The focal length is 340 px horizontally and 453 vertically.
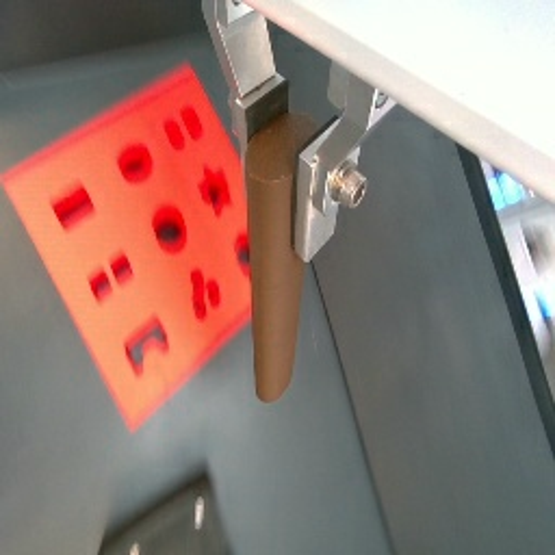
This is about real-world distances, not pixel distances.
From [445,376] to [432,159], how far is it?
20.1cm

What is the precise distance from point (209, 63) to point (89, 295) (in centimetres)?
29.3

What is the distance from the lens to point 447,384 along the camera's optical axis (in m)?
0.418

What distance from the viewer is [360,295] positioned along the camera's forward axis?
0.459 metres

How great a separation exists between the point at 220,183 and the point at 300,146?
30.3 cm

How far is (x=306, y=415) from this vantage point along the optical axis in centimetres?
46.2

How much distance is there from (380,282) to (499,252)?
0.143 metres

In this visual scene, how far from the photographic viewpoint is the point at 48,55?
0.398m

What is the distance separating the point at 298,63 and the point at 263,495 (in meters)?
0.436

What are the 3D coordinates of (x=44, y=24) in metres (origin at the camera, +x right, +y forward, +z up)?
(-0.254, 0.376, 0.212)

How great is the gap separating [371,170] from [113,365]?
0.351m

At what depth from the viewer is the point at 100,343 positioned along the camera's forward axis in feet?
1.137

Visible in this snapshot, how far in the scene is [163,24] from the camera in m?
0.441

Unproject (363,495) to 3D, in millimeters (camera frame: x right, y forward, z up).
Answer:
(130, 474, -231)

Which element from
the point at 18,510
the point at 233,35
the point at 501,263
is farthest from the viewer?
the point at 501,263

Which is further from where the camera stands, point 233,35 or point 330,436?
point 330,436

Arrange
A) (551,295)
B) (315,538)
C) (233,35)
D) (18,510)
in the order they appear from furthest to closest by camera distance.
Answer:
(551,295) → (315,538) → (18,510) → (233,35)

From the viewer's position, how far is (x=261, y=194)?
0.414 ft

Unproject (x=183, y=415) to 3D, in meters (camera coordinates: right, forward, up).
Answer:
(-0.107, 0.411, -0.126)

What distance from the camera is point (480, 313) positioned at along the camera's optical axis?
39.6 cm

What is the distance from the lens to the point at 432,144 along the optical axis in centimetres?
40.2

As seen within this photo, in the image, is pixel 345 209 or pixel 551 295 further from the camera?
pixel 551 295

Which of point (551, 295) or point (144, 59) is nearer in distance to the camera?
point (144, 59)
